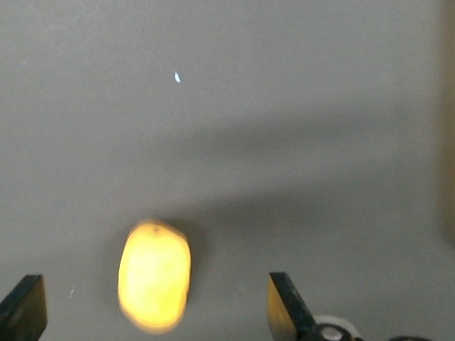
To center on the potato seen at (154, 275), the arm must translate left.
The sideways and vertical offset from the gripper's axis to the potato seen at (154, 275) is 1 cm left and 4 cm down.
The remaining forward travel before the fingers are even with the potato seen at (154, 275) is 13 cm.
